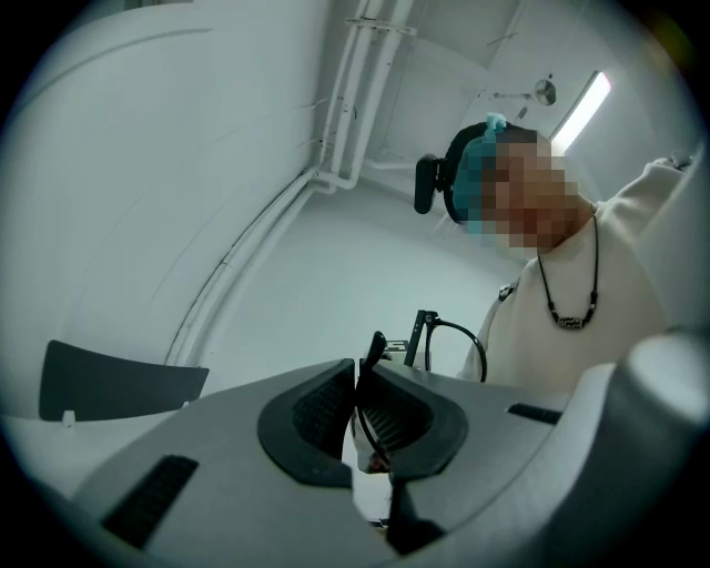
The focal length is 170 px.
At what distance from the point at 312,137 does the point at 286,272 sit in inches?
47.78

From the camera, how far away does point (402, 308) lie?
1263 millimetres

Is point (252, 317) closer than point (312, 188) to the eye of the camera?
Yes

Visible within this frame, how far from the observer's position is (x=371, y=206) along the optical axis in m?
1.75

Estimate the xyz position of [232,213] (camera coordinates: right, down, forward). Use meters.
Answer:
(-0.669, -0.354, 0.753)

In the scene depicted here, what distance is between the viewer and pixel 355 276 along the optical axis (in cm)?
128.1

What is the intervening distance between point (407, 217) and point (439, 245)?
1.605 ft

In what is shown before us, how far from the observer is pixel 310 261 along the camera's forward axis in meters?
1.23

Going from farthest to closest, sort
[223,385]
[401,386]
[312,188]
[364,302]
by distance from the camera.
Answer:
[312,188], [364,302], [223,385], [401,386]

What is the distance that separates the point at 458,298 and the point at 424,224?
0.95 m

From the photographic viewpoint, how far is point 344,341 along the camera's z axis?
103.1 cm

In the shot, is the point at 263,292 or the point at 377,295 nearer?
the point at 263,292

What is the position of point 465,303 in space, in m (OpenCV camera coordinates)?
(1.079, 0.242, 1.477)

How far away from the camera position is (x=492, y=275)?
71.52 inches

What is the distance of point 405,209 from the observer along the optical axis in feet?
6.28

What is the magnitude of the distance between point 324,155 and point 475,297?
2.07 m

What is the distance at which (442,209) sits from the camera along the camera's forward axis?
2.00 m

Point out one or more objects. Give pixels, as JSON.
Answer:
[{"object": "glasses", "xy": [372, 353]}]
